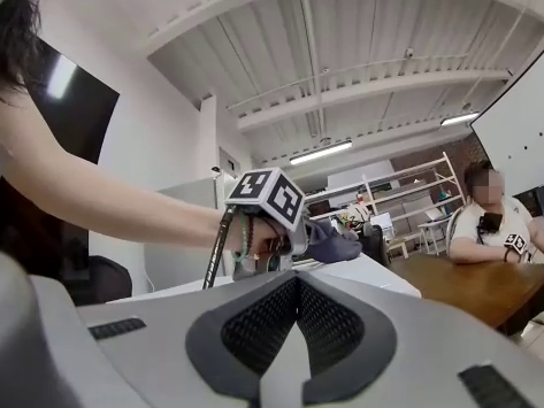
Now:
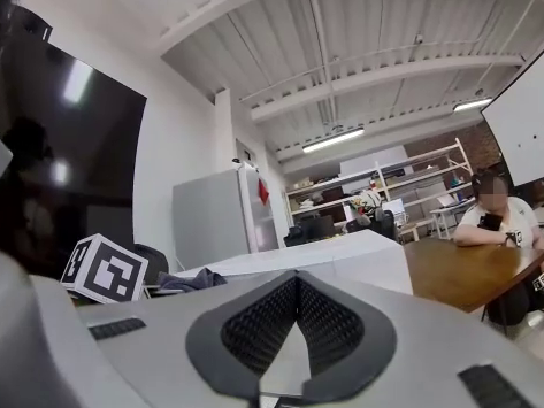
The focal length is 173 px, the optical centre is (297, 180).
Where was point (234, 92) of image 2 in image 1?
[220, 99]
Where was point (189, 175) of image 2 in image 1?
[166, 182]
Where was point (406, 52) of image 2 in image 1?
[396, 65]
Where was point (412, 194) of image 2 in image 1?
[399, 208]
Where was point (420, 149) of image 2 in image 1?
[407, 164]
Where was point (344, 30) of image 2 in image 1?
[335, 41]
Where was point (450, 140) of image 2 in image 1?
[437, 154]
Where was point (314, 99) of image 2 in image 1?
[303, 110]
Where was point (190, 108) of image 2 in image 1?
[173, 112]
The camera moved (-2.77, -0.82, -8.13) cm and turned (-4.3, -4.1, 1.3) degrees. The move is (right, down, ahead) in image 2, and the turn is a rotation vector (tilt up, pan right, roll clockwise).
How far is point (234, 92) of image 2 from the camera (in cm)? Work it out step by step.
Match in image 1: (220, 99)
Lens distortion: too large to triangulate
Estimated depth ≈ 208.3 cm
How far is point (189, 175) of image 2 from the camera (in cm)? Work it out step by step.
Match in image 1: (166, 182)
Lens distortion: too large to triangulate
Estimated depth ≈ 129.8 cm
